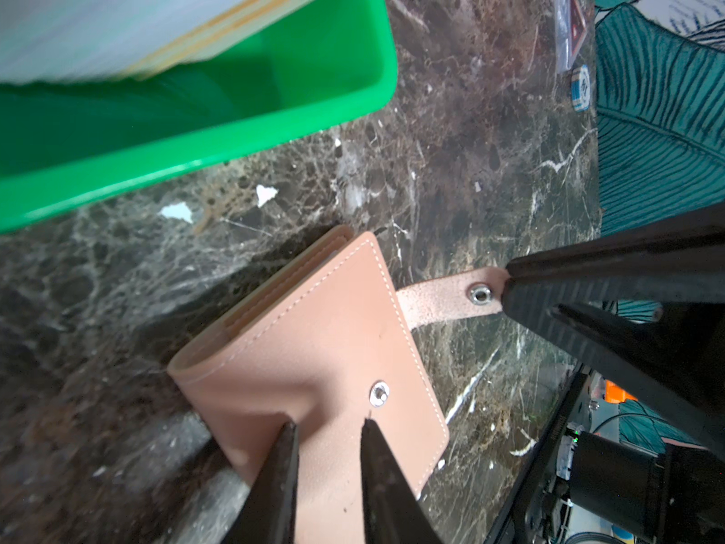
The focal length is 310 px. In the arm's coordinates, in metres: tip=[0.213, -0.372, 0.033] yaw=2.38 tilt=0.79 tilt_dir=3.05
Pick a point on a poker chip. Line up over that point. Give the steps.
Poker chip: at (580, 87)
Going straight down, the gripper lands at: (314, 432)
Error right in the picture ≈ 0.323 m
Error up in the picture ≈ 0.209 m
Picture right, in the arm's axes = (cos(yaw), sin(yaw)) = (cos(2.38), sin(2.38)) = (-0.724, 0.690)
Picture up, in the arm's axes = (-sin(yaw), cos(yaw)) = (-0.690, -0.724)
Move = error right × picture right + error up × picture up = 0.323 × (-0.724, 0.690) + 0.209 × (-0.690, -0.724) = (-0.378, 0.072) m
Goal = tip + move = (0.213, -0.372) + (-0.378, 0.072) = (-0.165, -0.300) m
Distance to move = √((-0.378)² + 0.072²) = 0.385 m
Lined up already (within 0.02 m)? 0.385 ≥ 0.02, so no
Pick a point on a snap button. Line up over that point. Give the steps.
Snap button: at (379, 393)
Going straight down, the gripper lands at: (314, 432)
Error right in the picture ≈ 0.029 m
Error up in the picture ≈ 0.004 m
Picture right, in the arm's axes = (cos(yaw), sin(yaw)) = (cos(2.38), sin(2.38)) = (-0.724, 0.690)
Picture up, in the arm's axes = (-sin(yaw), cos(yaw)) = (-0.690, -0.724)
Move = error right × picture right + error up × picture up = 0.029 × (-0.724, 0.690) + 0.004 × (-0.690, -0.724) = (-0.024, 0.017) m
Goal = tip + move = (0.213, -0.372) + (-0.024, 0.017) = (0.189, -0.355) m
Distance to move = √((-0.024)² + 0.017²) = 0.029 m
Lined up already (within 0.02 m)? 0.029 ≥ 0.02, so no
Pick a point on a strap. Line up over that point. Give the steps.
Strap: at (442, 302)
Going straight down, the gripper lands at: (314, 432)
Error right in the picture ≈ 0.064 m
Error up in the picture ≈ 0.034 m
Picture right, in the arm's axes = (cos(yaw), sin(yaw)) = (cos(2.38), sin(2.38)) = (-0.724, 0.690)
Picture up, in the arm's axes = (-sin(yaw), cos(yaw)) = (-0.690, -0.724)
Move = error right × picture right + error up × picture up = 0.064 × (-0.724, 0.690) + 0.034 × (-0.690, -0.724) = (-0.070, 0.020) m
Goal = tip + move = (0.213, -0.372) + (-0.070, 0.020) = (0.143, -0.352) m
Distance to move = √((-0.070)² + 0.020²) = 0.073 m
Lined up already (within 0.02 m)? 0.073 ≥ 0.02, so no
